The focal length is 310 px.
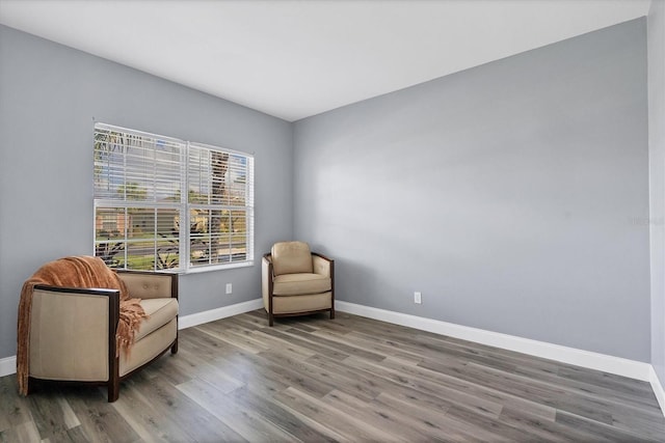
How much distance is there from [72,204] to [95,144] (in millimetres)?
572

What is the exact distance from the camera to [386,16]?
7.54 ft

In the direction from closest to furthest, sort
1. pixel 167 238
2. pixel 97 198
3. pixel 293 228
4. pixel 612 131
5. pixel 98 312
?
pixel 98 312
pixel 612 131
pixel 97 198
pixel 167 238
pixel 293 228

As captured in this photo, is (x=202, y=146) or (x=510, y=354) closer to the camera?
(x=510, y=354)

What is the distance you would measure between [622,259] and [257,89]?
3.71m

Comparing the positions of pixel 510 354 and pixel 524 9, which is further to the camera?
pixel 510 354

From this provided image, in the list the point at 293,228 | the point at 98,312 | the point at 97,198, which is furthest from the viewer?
the point at 293,228

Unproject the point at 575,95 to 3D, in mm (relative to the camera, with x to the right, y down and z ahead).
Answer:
(1965, -1018, 2549)

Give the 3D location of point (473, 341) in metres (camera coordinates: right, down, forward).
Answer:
(1.35, 1.15, 3.01)

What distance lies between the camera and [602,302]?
8.02 ft

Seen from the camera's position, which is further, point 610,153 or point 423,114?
point 423,114

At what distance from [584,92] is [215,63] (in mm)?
3177

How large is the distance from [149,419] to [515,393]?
7.57 feet

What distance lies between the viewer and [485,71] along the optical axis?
2.98 meters

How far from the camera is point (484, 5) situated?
219cm

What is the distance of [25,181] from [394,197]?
331cm

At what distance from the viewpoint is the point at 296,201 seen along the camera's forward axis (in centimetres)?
465

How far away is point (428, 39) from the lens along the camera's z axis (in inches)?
102

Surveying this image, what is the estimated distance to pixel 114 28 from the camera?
2.43 m

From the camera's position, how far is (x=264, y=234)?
168 inches

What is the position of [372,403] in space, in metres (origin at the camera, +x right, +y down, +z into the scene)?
(0.25, 1.16, 2.00)

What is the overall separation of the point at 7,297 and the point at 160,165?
5.29 feet

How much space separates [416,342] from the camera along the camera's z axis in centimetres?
300
